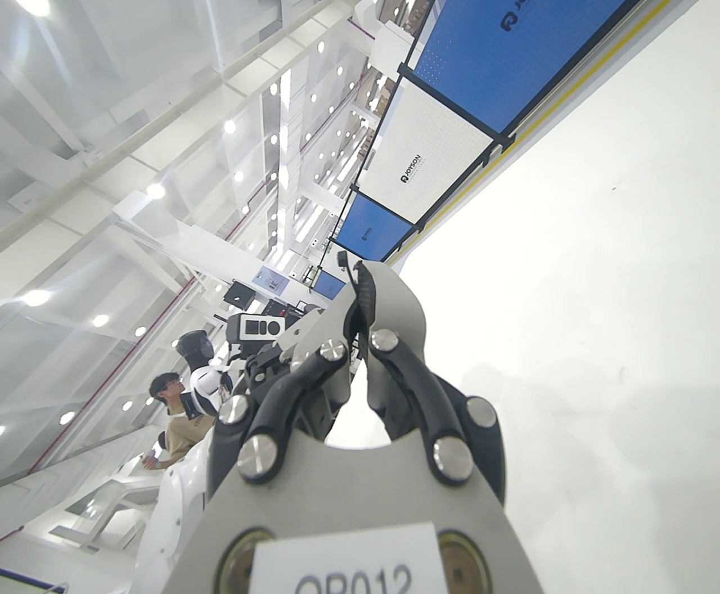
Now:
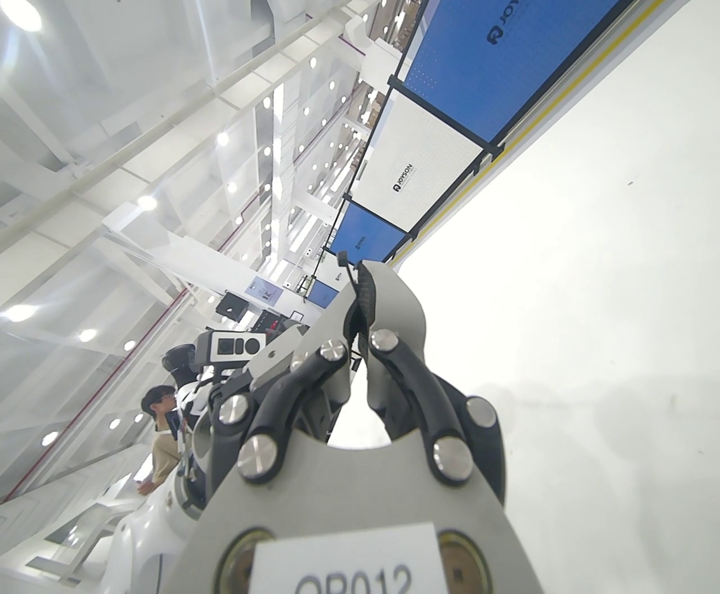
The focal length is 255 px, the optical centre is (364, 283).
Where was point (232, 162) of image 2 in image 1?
[239, 151]
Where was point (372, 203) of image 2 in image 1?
[379, 194]
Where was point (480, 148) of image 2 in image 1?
[490, 139]
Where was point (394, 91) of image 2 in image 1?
[403, 79]
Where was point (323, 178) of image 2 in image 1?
[330, 167]
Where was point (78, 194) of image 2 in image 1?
[89, 182]
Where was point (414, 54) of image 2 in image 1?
[426, 39]
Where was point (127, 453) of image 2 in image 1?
[139, 434]
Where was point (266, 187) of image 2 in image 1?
[273, 176]
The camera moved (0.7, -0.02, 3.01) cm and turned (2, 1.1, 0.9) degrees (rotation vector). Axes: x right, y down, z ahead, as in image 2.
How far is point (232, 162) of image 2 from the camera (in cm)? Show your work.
In image 1: (239, 151)
Lens distortion: small
Corrected for the turn = (239, 151) rotated by (-2, -1.1, -0.9) degrees = (233, 163)
Shift in x = 233 - 232 = 1 px, too small to triangulate
Depth ≈ 689.6 cm
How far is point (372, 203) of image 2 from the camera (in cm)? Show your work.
In image 1: (379, 194)
Lens distortion: small
Corrected for the turn = (379, 194) rotated by (-2, -1.1, -0.9) degrees = (373, 204)
Shift in x = 373 - 372 = 1 px, too small to triangulate
Depth ≈ 319.5 cm
